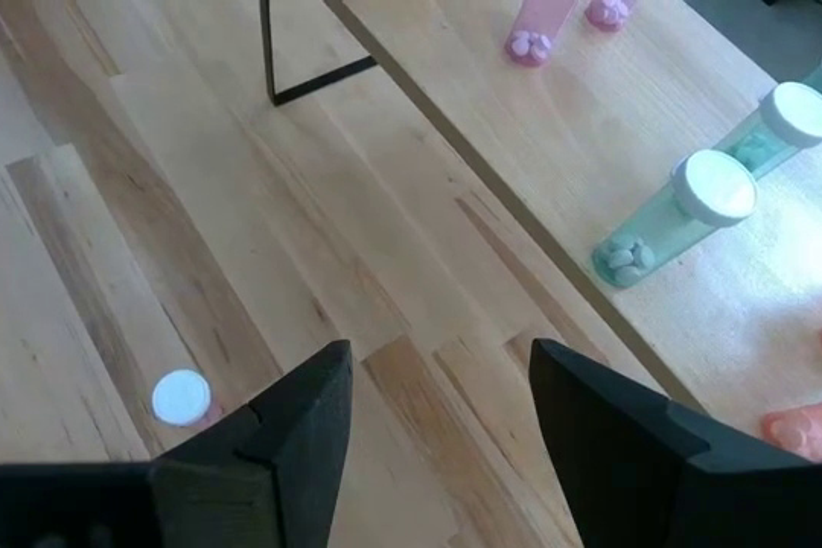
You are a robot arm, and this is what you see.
The gripper's maximum opening is 1 cm. Is the white cap at x=713, y=181 narrow enough to go between the fingers?
=> no
The white cap at x=713, y=181 won't move. To reach it, does the pink bottle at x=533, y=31 go up or down in the image?
=> down
Could you check if the white cap at x=713, y=181 is to the left or right of the pink bottle in this image?
=> right
